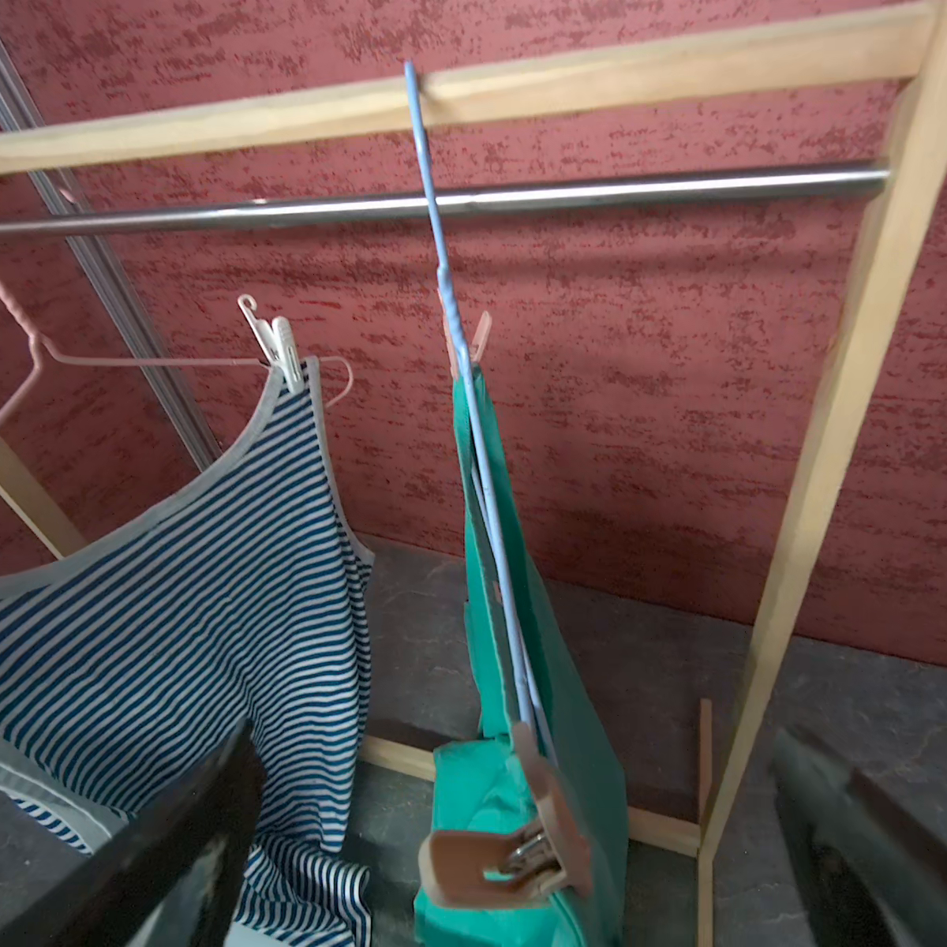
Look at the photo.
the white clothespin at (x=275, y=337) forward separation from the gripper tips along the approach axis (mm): 344
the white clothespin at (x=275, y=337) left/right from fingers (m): left: 0.19
